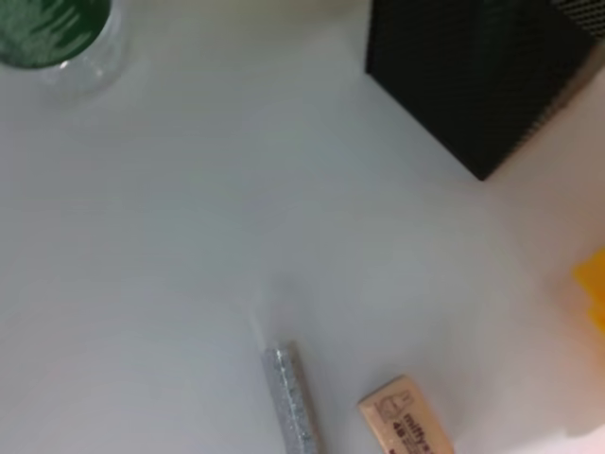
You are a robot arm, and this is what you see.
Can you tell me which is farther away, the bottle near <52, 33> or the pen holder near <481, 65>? Between the bottle near <52, 33> and the pen holder near <481, 65>, the one lying at greater depth is the bottle.
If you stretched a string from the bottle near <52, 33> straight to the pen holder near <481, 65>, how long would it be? Going straight from the bottle near <52, 33> to the pen holder near <481, 65> covers 15.6 centimetres.
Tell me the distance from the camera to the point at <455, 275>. The point at <455, 275> appears at a camera distance of 23.1 centimetres.
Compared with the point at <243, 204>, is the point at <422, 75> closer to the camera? Yep.
